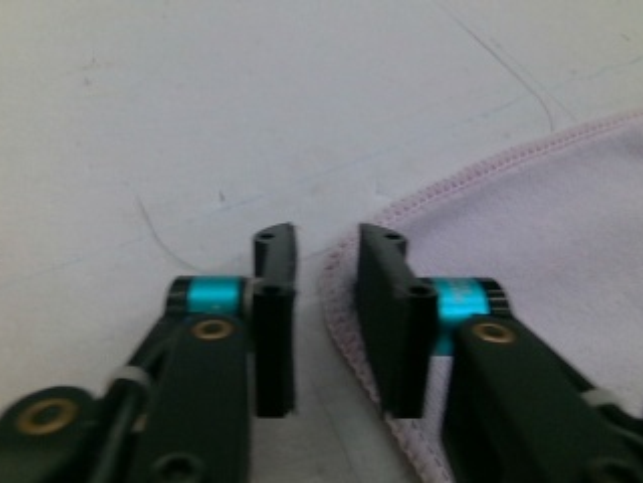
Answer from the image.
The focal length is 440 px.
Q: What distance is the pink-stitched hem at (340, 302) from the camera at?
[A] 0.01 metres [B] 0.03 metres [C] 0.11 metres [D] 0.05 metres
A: [C] 0.11 metres
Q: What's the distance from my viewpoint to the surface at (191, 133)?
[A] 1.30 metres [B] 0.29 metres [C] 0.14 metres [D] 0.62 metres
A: [C] 0.14 metres
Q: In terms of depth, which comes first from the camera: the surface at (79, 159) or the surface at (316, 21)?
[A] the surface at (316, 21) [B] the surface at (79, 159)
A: [B] the surface at (79, 159)
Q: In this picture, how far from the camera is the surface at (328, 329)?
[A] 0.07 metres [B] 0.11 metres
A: [B] 0.11 metres
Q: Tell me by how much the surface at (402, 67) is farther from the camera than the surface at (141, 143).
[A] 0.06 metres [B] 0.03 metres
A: [B] 0.03 metres
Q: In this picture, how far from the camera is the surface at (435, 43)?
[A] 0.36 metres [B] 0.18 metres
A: [B] 0.18 metres
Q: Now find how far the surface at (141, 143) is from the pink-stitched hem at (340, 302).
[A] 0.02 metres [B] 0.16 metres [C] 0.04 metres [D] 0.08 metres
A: [D] 0.08 metres
